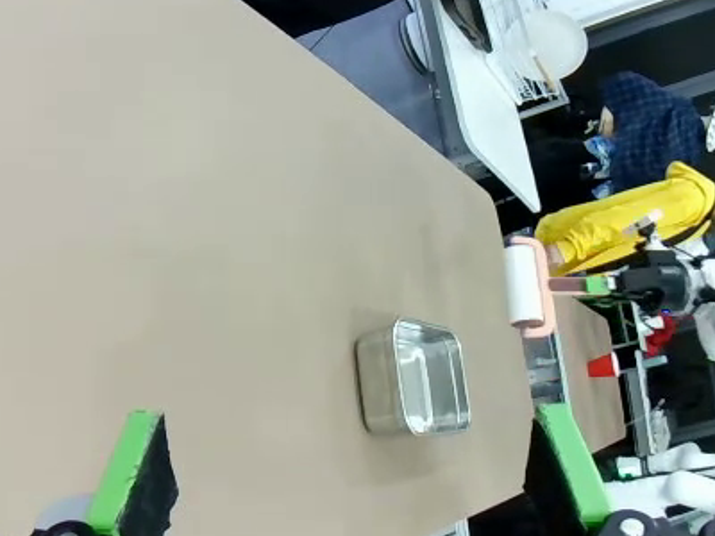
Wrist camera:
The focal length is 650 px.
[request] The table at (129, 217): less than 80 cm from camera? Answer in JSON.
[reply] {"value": true}
